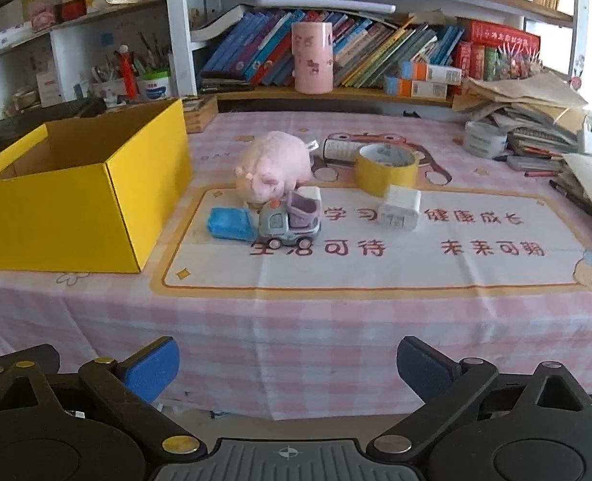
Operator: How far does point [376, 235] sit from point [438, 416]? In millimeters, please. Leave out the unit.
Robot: 315
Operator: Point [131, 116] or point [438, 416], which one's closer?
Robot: point [438, 416]
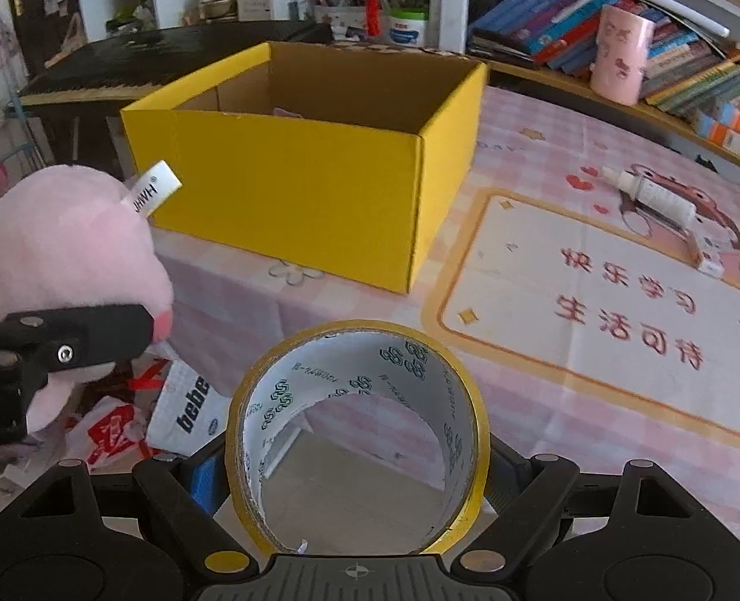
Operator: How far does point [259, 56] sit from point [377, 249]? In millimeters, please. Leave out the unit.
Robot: 288
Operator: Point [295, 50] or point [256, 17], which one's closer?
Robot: point [295, 50]
